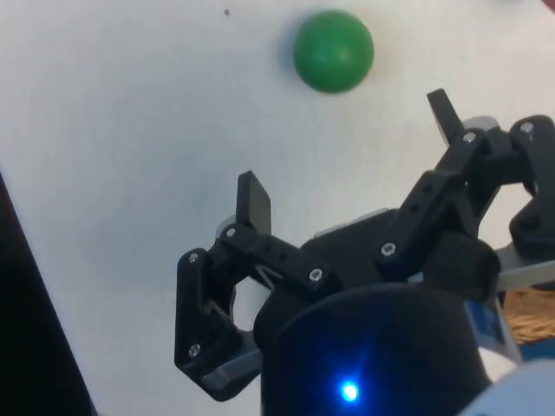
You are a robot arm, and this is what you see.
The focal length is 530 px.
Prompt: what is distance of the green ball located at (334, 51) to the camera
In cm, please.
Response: 27.3

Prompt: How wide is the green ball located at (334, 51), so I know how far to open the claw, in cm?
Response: 4.3

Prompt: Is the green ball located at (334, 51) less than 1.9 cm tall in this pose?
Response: No

